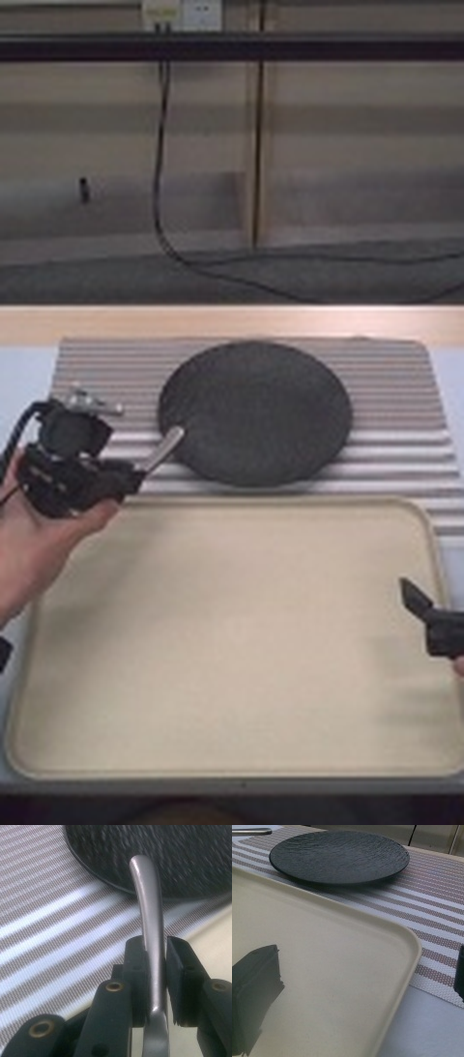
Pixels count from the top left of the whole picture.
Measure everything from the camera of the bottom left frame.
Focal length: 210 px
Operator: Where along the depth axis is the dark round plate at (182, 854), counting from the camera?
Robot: Roughly 20.7 centimeters.
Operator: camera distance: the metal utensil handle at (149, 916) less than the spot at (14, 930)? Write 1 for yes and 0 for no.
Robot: 1
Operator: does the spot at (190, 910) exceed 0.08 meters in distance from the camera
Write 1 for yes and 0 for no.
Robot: 1
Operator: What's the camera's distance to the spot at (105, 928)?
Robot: 18.8 centimeters or so.
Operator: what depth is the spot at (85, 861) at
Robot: Approximately 18.9 centimeters.
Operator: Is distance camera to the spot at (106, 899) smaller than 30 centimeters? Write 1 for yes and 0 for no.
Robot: 1
